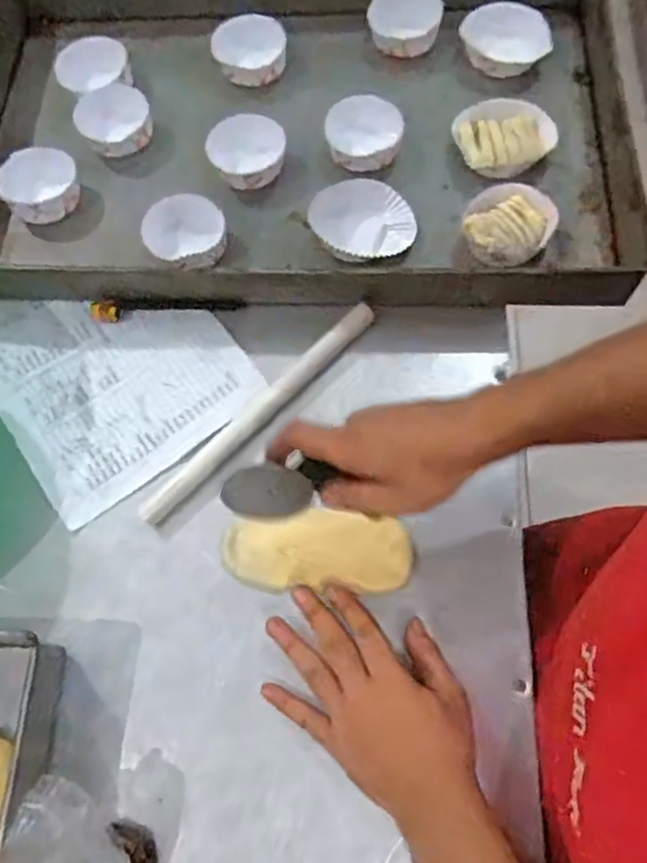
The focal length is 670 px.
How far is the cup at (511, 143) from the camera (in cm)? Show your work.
Opposite edges: (451, 132), (558, 132)
Physical size across the view ≈ 10.9 cm
Size in the image = 558 - 451 = 107 px
Distance from the camera = focal length × physical size / size in the image = 670 × 10.9 / 107 = 68.3 cm
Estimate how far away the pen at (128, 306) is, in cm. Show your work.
Opposite edges: (90, 313), (245, 304)
Physical size across the view ≈ 14.7 cm
Size in the image = √((245 - 90)² + (313 - 304)²) = 155 px
Distance from the camera = focal length × physical size / size in the image = 670 × 14.7 / 155 = 63.5 cm
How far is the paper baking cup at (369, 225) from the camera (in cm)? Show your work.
Opposite edges: (307, 221), (416, 221)
Physical size across the view ≈ 10.6 cm
Size in the image = 416 - 307 = 109 px
Distance from the camera = focal length × physical size / size in the image = 670 × 10.6 / 109 = 65.2 cm
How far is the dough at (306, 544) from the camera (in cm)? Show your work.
Opposite edges: (222, 548), (414, 551)
Physical size across the view ≈ 15.3 cm
Size in the image = √((414 - 222)² + (551 - 548)²) = 192 px
Distance from the camera = focal length × physical size / size in the image = 670 × 15.3 / 192 = 53.4 cm
